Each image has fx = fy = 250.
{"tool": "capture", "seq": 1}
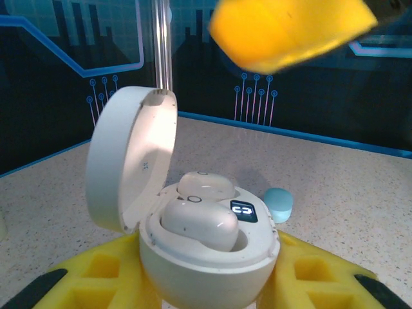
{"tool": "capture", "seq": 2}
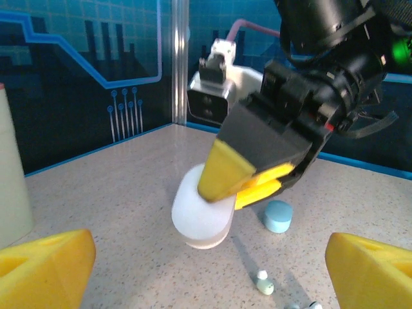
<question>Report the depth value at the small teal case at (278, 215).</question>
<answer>About 14.7 inches.</answer>
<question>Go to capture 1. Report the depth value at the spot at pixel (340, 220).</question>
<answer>About 13.9 inches.</answer>
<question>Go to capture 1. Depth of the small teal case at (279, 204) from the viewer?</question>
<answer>About 13.6 inches.</answer>
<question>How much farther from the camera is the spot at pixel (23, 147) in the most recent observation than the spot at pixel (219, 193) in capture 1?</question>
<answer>16.9 inches.</answer>
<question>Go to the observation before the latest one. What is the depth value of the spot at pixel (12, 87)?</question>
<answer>About 18.4 inches.</answer>
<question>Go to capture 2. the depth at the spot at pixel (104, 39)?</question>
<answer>About 24.0 inches.</answer>
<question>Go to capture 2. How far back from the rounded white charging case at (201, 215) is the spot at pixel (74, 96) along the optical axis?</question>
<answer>About 16.5 inches.</answer>
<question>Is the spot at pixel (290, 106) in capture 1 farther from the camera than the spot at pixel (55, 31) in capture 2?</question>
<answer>Yes.</answer>
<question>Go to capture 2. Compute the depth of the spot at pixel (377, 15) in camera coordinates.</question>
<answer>About 7.8 inches.</answer>
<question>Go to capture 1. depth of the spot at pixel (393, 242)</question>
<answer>About 12.4 inches.</answer>
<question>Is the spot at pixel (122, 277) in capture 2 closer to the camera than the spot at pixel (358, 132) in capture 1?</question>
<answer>Yes.</answer>
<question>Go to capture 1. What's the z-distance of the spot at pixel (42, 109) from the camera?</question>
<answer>About 20.6 inches.</answer>
